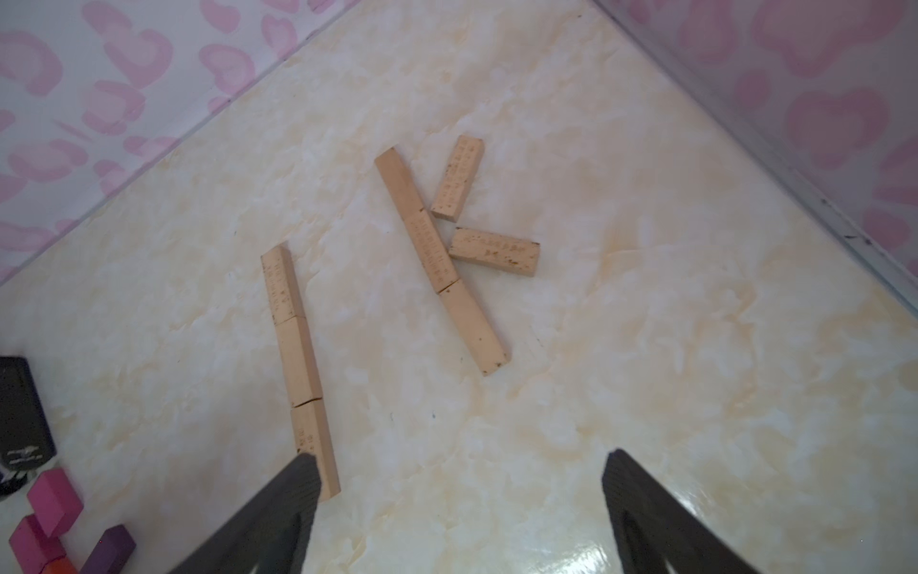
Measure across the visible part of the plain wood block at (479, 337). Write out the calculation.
True size ≈ 7.5 cm
Opposite edges: (449, 286), (497, 368)
Apparent size = √((497 - 449)² + (368 - 286)²) = 95 px
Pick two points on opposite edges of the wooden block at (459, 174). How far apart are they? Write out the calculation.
True size ≈ 7.9 cm
Opposite edges: (443, 218), (473, 138)
Apparent size = √((473 - 443)² + (218 - 138)²) = 85 px
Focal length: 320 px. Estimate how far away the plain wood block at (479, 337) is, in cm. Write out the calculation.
Depth = focal length · true size / apparent size = 320 · 7.5 / 95 = 25.3 cm
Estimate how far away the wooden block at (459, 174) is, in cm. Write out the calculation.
Depth = focal length · true size / apparent size = 320 · 7.9 / 85 = 29.7 cm
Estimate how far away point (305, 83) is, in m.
0.395
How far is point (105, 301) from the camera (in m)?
0.398
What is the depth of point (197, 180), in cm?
40.5
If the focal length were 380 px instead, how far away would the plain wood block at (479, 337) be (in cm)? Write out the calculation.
Depth = focal length · true size / apparent size = 380 · 7.5 / 95 = 30.0 cm
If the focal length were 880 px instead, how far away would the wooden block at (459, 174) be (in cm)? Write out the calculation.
Depth = focal length · true size / apparent size = 880 · 7.9 / 85 = 81.8 cm
